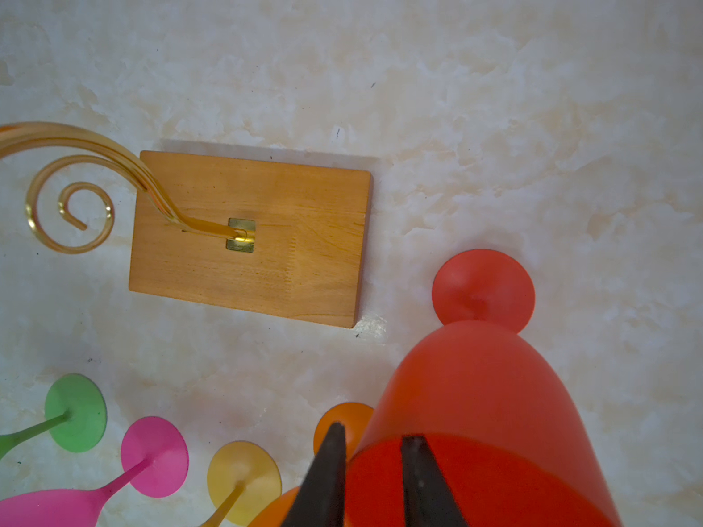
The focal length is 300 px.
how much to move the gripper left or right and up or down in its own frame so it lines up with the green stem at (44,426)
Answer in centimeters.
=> Aligning the claw with the green stem at (44,426) in the gripper frame takes 30.4 centimeters left and 16.2 centimeters down.
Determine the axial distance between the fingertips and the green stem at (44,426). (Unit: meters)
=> 0.131 meters in the pointing direction.
